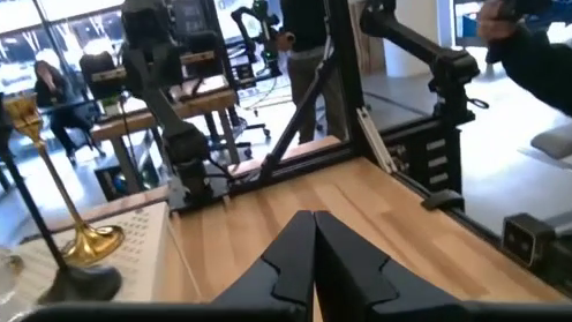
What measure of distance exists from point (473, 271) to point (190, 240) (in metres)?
0.461

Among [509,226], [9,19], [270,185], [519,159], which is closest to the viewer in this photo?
[509,226]

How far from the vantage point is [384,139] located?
852 mm

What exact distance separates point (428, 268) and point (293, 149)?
53.2cm

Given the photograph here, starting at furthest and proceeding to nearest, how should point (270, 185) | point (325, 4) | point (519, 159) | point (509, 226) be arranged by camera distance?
point (519, 159)
point (270, 185)
point (325, 4)
point (509, 226)

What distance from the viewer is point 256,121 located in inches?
163.22

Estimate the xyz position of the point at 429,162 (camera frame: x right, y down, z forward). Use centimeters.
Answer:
(33.4, 0.3, 87.3)

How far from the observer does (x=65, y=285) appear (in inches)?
11.40

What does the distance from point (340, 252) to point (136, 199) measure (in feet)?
3.032

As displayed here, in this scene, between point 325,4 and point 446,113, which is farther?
point 446,113

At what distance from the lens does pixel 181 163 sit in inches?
30.00

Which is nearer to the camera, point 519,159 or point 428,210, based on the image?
point 428,210

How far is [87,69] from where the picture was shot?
52.2 cm

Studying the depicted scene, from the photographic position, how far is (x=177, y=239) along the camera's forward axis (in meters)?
0.694

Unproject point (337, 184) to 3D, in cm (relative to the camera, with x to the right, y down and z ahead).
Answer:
(10.2, 4.7, 75.2)

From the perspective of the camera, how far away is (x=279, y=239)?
0.085m

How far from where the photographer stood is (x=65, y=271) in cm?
29.7

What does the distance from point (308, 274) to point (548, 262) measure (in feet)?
1.490

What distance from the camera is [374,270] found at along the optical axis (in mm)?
69

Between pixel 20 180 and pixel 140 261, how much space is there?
0.404 ft

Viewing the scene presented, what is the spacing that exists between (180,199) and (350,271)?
759 millimetres

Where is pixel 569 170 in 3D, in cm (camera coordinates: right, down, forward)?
(160.4, 5.3, 212.0)

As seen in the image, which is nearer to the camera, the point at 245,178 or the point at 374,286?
the point at 374,286
